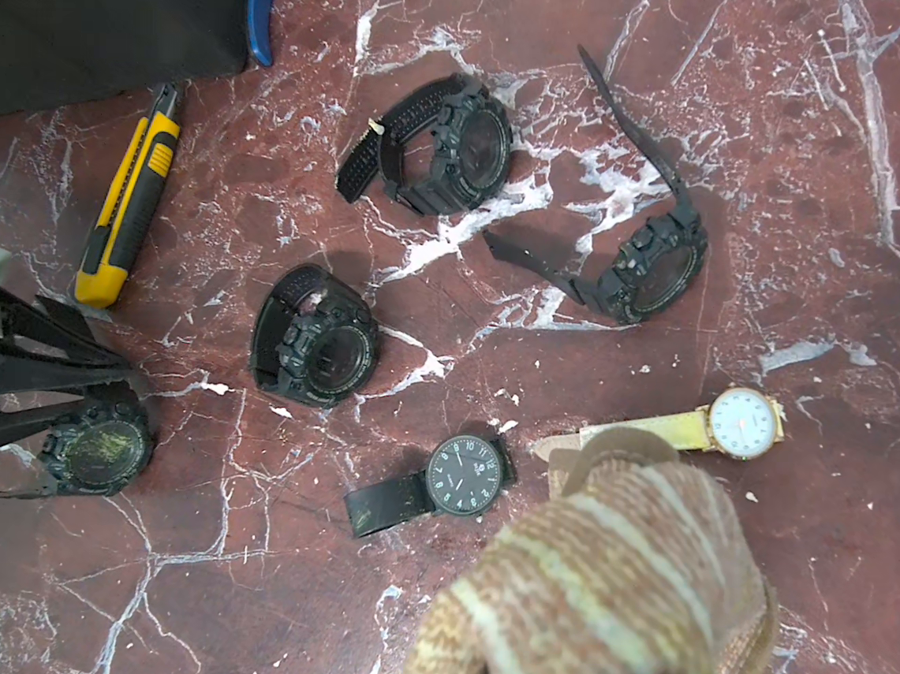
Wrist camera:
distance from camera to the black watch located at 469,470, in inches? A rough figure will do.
The camera is separated from the black watch located at 469,470 by 11 inches.
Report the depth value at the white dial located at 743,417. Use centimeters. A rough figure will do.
The white dial located at 743,417 sits 25 centimeters from the camera.
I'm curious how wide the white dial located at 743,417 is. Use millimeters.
In reality, the white dial located at 743,417 is 31 millimeters wide.
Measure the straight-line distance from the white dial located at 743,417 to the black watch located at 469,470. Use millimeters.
In the real scene, the white dial located at 743,417 and the black watch located at 469,470 are separated by 136 millimeters, point to point.
